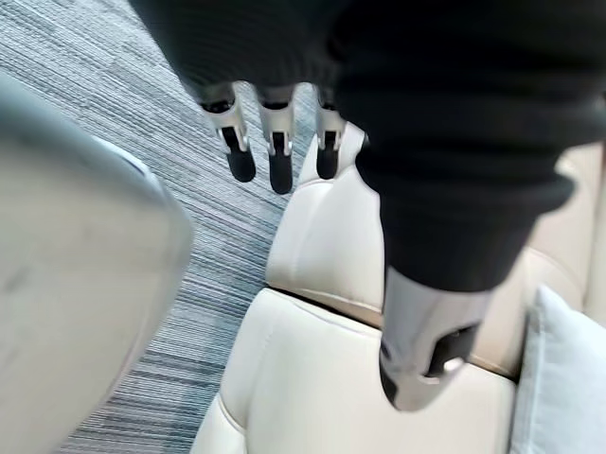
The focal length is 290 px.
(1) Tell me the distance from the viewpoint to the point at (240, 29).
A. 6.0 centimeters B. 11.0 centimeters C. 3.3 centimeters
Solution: A
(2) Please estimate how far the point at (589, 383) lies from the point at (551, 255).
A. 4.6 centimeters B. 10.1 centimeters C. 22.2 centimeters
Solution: C
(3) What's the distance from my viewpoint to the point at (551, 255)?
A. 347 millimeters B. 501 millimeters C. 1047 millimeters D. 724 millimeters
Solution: B
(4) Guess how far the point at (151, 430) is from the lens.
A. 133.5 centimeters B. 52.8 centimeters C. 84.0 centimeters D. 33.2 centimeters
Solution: B
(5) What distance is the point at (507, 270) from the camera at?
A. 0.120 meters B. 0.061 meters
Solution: B
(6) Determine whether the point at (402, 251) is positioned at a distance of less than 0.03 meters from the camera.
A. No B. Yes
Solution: A
